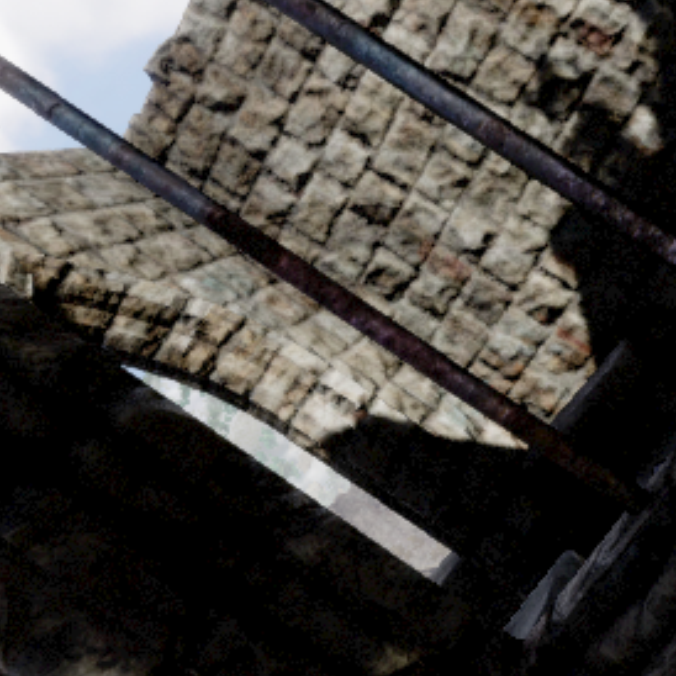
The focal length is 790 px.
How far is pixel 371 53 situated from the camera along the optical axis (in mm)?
1143

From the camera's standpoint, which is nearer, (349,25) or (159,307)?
(349,25)

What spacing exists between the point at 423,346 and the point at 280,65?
241 inches

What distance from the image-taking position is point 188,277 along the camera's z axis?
19.9 feet

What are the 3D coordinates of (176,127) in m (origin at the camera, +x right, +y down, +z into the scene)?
(-1.37, -1.91, 7.40)

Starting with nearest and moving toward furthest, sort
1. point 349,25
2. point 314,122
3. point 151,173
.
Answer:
1. point 349,25
2. point 151,173
3. point 314,122

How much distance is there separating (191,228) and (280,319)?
123 cm

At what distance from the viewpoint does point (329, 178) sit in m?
6.96

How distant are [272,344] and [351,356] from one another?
762mm

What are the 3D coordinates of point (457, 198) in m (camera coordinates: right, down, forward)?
(1.04, -1.19, 6.56)

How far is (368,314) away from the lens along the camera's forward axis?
1.26 meters

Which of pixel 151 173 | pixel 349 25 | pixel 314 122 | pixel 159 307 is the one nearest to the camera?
pixel 349 25

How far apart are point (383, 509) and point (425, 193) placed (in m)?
45.7

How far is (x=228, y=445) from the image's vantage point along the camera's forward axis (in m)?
1.50

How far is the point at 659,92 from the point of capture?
18.7ft

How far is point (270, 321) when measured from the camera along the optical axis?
19.9ft

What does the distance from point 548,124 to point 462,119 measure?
5.40 meters

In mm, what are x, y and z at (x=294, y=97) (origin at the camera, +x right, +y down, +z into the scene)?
(-321, -2079, 6883)

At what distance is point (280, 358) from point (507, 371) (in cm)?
220

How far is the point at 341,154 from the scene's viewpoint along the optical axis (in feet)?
22.5

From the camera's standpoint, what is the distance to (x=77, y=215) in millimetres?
6071

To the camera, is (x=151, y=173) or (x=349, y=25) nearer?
(x=349, y=25)

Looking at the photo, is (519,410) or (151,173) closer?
(519,410)
